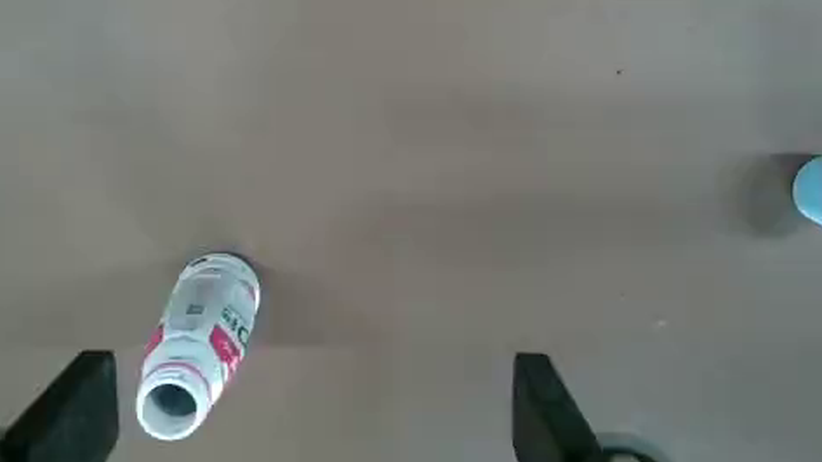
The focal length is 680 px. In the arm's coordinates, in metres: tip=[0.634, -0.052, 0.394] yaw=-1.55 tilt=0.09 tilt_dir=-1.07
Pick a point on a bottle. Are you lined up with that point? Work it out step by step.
Bottle: at (198, 344)
Where the gripper would land: (316, 163)
Gap right in the image ≈ -0.071 m
Gap up in the image ≈ -0.090 m
Image right, in the arm's axes = (cos(yaw), sin(yaw)) = (cos(-1.55), sin(-1.55)) = (0.021, -1.000)
Image up, in the arm's axes = (-sin(yaw), cos(yaw)) = (1.000, 0.021)
Move = gap right * image right + gap up * image up = -0.071 * (0.021, -1.000) + (-0.090) * (1.000, 0.021) = (-0.091, 0.069) m
New position = tip + move = (0.634, -0.052) + (-0.091, 0.069) = (0.543, 0.017) m
Length of the move = sqrt((-0.091)^2 + 0.069^2) = 0.114 m
Lined up (within 0.02 m)? 0.114 >= 0.02, so no
